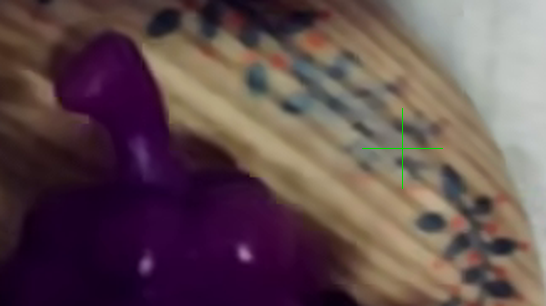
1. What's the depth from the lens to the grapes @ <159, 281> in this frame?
0.097 meters.
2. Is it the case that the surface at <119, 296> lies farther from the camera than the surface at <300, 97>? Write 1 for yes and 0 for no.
0
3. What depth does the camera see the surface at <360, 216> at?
0.142 meters.
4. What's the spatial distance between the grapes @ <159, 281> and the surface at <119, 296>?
0.007 meters.
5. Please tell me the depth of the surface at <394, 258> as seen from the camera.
0.144 meters.
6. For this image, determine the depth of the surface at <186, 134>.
0.133 meters.
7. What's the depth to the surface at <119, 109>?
0.102 meters.
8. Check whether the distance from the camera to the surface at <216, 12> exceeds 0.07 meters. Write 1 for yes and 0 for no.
1
